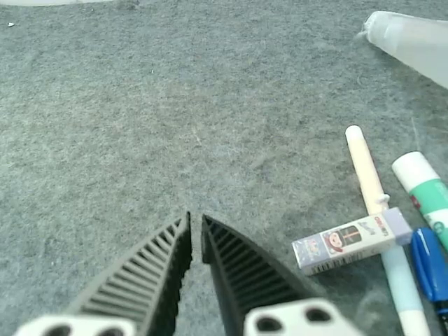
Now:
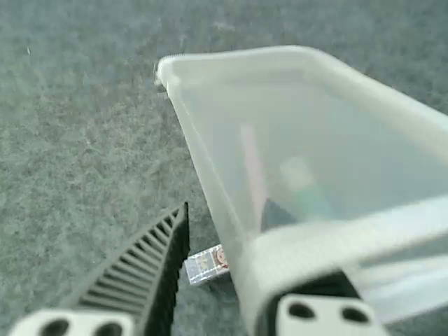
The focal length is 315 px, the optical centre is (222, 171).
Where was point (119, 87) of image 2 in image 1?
[227, 97]
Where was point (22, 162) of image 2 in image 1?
[141, 153]
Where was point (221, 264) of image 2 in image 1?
[335, 248]
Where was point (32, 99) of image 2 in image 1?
[153, 106]
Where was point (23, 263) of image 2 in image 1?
[135, 237]
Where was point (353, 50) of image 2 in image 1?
out of view
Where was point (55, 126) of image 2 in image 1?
[170, 127]
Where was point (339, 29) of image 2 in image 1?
out of view
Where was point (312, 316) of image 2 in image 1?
on the gripper
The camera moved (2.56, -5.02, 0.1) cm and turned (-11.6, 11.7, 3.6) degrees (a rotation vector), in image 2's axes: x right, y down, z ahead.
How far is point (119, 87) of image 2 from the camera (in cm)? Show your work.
In image 1: (227, 97)
Lens distortion: small
Without the rotation = (227, 97) rotated by (11.6, -11.7, -3.6) degrees = (152, 25)
Parallax in y = 25 - 87 = -62 px
Pixels from centre = 25 - 171 = -146 px
Depth = (focal length * move down - pixels from centre * move ahead) / parallax = (315 * (-5.02) - (-146) * 0.1) / (-62) = (-1581.3 - (-14.6)) / (-62) = -1566.7 / (-62) = 25.3 cm
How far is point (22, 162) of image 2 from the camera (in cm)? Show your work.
In image 1: (141, 153)
Lens distortion: small
Without the rotation = (141, 153) rotated by (11.6, -11.7, -3.6) degrees = (60, 91)
Parallax in y = 91 - 162 = -71 px
Pixels from centre = 91 - 171 = -80 px
Depth = (focal length * move down - pixels from centre * move ahead) / parallax = (315 * (-5.02) - (-80) * 0.1) / (-71) = (-1581.3 - (-8)) / (-71) = -1573.3 / (-71) = 22.2 cm
